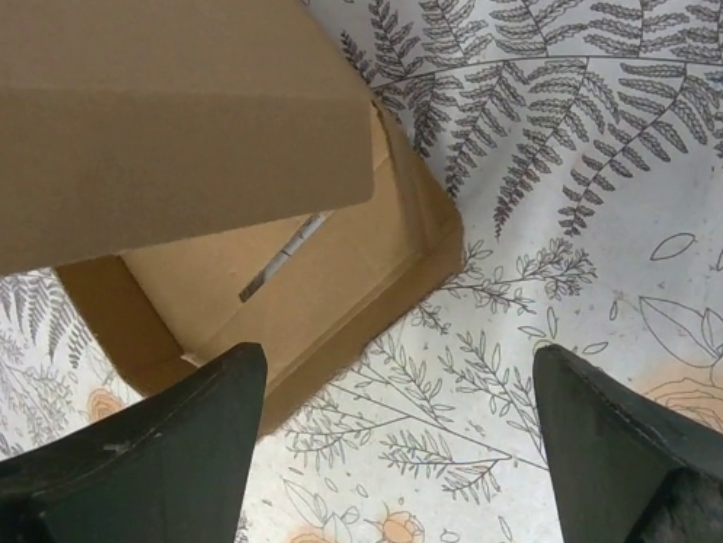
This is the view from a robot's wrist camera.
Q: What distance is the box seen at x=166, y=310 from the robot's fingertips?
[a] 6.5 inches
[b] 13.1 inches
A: [a]
